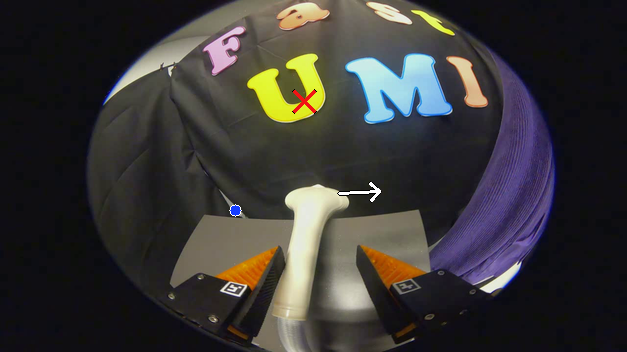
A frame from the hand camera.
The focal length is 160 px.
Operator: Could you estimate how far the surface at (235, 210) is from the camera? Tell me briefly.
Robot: Somewhere near 890 mm.
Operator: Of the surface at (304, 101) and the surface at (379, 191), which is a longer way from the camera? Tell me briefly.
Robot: The surface at (379, 191) is more distant.
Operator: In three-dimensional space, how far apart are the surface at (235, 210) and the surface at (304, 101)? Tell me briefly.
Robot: Looks like 805 mm.
